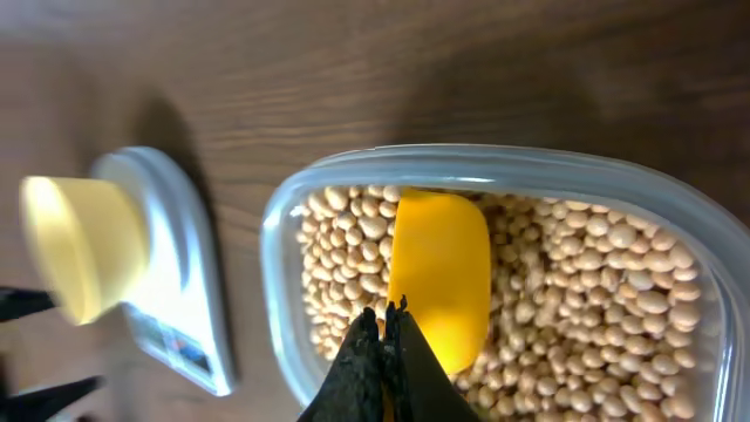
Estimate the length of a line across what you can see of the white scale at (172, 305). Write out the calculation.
Physical size ≈ 22.8 cm
Edge pixels: (138, 147), (195, 382)
Size in the image = sqrt((195 - 138)^2 + (382 - 147)^2) = 242 px
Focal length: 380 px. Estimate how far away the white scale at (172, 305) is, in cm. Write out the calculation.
Distance from the camera = focal length * physical size / size in the image = 380 * 22.8 / 242 = 35.8 cm
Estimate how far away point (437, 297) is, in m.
0.111
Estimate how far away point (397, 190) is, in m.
0.136
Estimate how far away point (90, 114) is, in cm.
39.8
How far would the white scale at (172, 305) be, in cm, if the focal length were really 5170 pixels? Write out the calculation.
Distance from the camera = focal length * physical size / size in the image = 5170 * 22.8 / 242 = 487.1 cm
